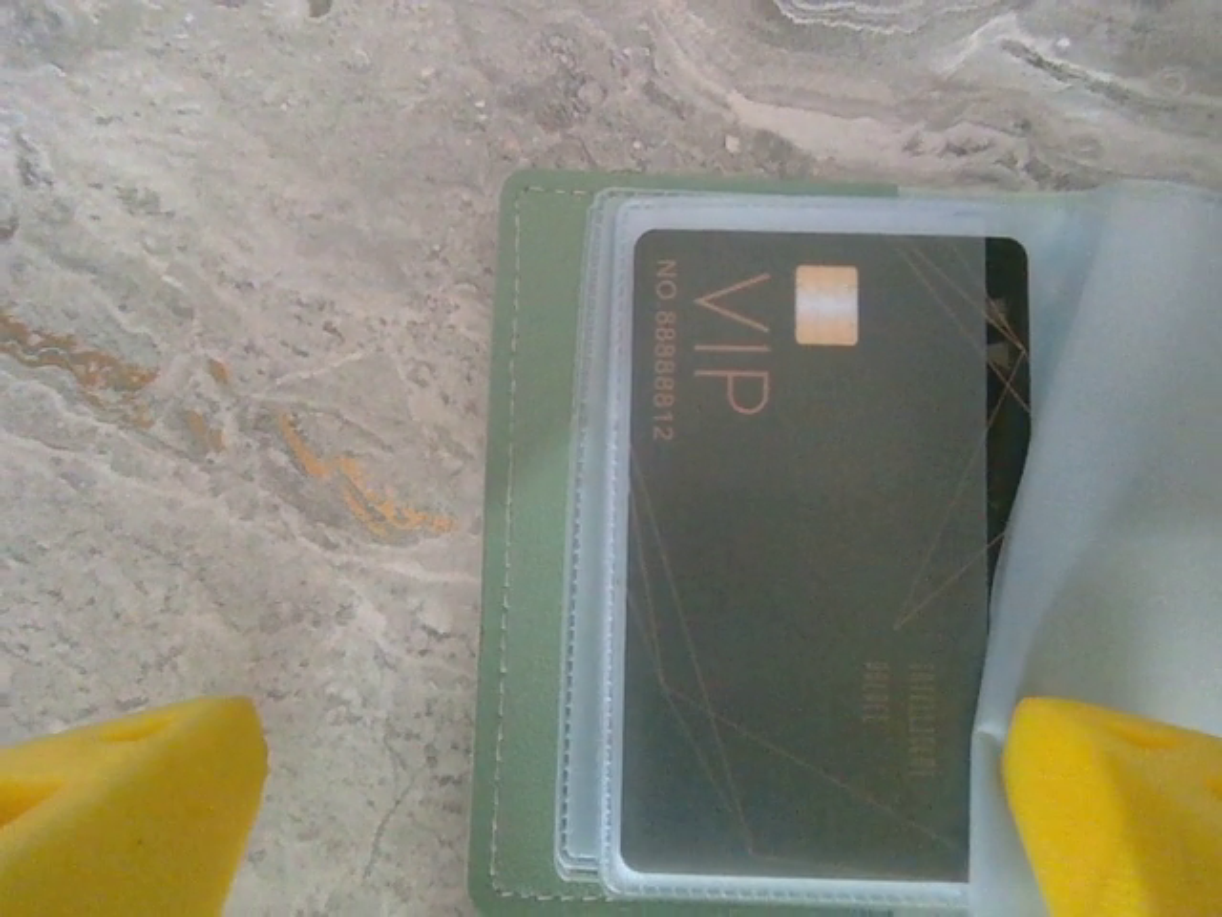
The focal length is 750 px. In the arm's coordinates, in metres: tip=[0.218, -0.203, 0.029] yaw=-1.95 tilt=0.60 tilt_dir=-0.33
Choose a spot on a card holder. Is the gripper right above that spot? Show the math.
Card holder: at (537, 574)
Going straight down, the gripper lands at: (632, 729)
Error right in the picture ≈ -0.013 m
Error up in the picture ≈ 0.021 m
Picture right, in the arm's axes = (cos(yaw), sin(yaw)) = (cos(-1.95), sin(-1.95)) = (-0.370, -0.929)
Picture up, in the arm's axes = (-sin(yaw), cos(yaw)) = (0.929, -0.370)
Move = error right × picture right + error up × picture up = -0.013 × (-0.370, -0.929) + 0.021 × (0.929, -0.370) = (0.024, 0.004) m
New position = tip + move = (0.218, -0.203) + (0.024, 0.004) = (0.242, -0.199) m
Distance to move = √(0.024² + 0.004²) = 0.024 m
Lined up (within 0.02 m)? 0.024 ≥ 0.02, so no
